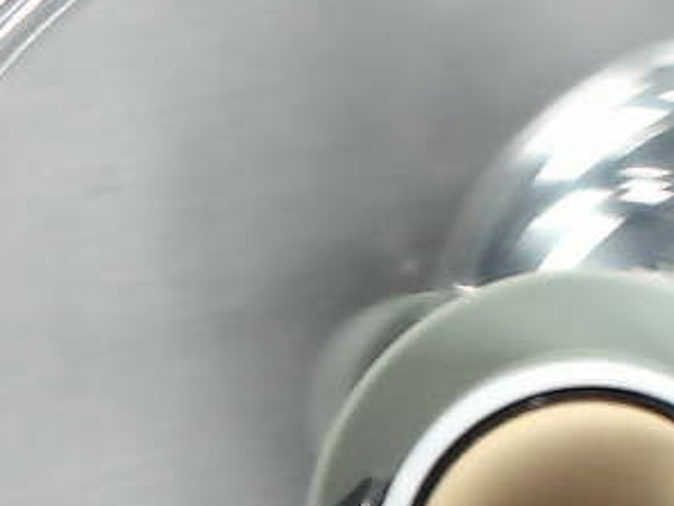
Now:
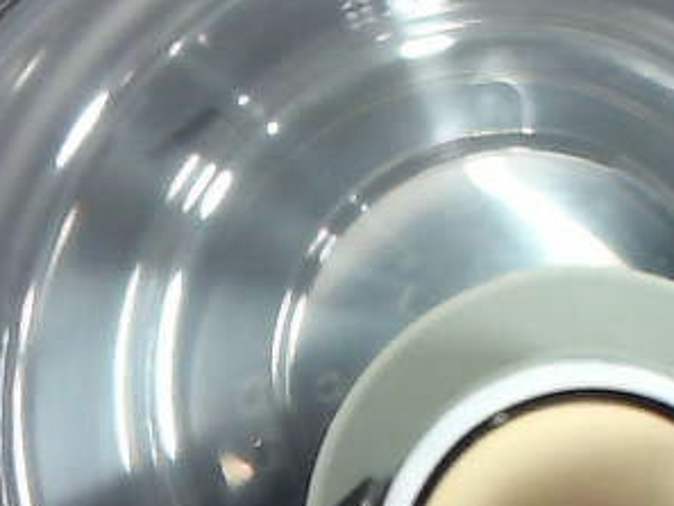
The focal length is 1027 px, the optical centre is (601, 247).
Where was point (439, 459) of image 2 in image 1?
moved
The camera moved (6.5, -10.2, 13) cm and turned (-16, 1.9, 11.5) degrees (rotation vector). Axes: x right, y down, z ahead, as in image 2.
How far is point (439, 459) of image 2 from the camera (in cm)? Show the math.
Match in image 1: it moved, so can't triangulate
Estimated depth: about 11.3 cm
